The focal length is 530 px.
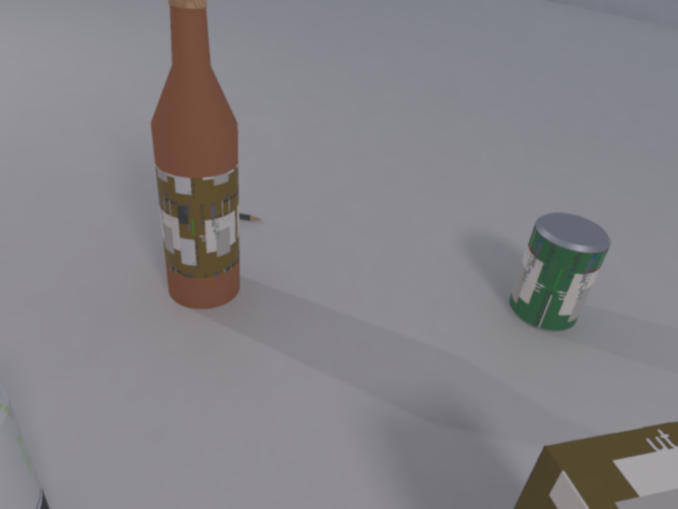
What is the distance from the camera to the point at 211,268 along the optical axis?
1.729 ft

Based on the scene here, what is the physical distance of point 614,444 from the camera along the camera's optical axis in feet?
0.862

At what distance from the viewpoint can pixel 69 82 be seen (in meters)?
1.096

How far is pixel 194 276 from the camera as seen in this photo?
52.8cm

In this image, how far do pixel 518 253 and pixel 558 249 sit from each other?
18.3 centimetres

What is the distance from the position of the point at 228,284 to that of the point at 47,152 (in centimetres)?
47.0

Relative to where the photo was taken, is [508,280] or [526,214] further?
[526,214]

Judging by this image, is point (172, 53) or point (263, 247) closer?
point (172, 53)

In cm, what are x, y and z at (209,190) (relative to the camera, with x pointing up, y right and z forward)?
(5.8, -11.7, 48.0)

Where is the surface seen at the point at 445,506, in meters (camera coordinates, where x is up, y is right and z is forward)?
(-0.187, 0.079, 0.395)

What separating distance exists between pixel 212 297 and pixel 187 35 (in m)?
0.251

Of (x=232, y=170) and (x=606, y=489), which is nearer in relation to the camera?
(x=606, y=489)

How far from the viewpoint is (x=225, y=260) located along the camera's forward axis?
0.532 m

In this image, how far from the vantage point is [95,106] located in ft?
3.278

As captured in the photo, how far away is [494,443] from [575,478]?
0.210 meters

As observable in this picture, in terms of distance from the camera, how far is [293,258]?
0.645 metres

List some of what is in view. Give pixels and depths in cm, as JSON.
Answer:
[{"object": "can", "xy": [558, 271], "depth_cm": 53.1}, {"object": "bottle", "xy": [197, 169], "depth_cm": 46.5}]

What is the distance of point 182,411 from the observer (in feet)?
1.454
